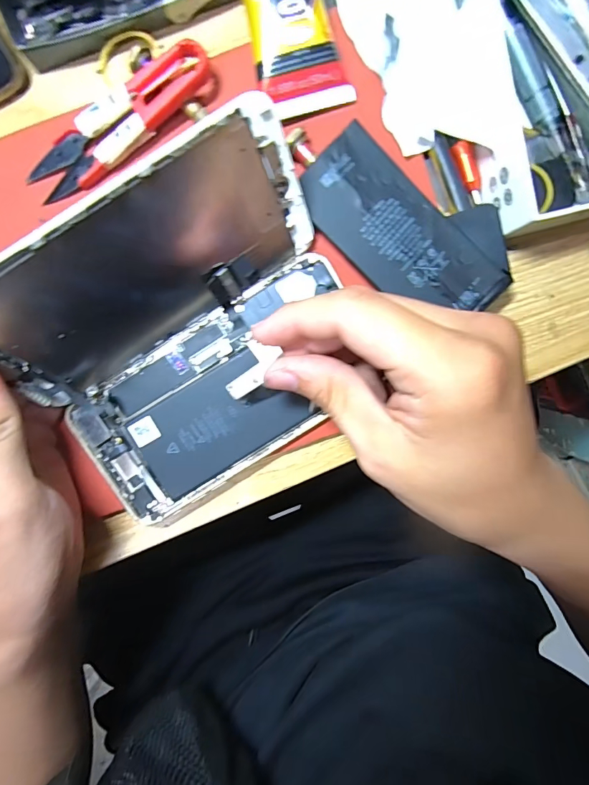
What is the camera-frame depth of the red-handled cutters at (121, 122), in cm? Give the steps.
Opposite edges: (31, 183), (199, 44)
Physical span across the view ≈ 10.1 cm
Apparent span = √((199 - 31)² + (183 - 44)²) = 218 px
Focal length ≈ 400 px
Distance = focal length × physical span / apparent span = 400 × 10.1 / 218 = 18.5 cm
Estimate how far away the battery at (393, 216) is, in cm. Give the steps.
Opposite edges: (307, 167), (507, 290)
Physical span across the view ≈ 11.3 cm
Apparent span = √((507 - 307)² + (290 - 167)²) = 235 px
Distance = focal length × physical span / apparent span = 400 × 11.3 / 235 = 19.2 cm
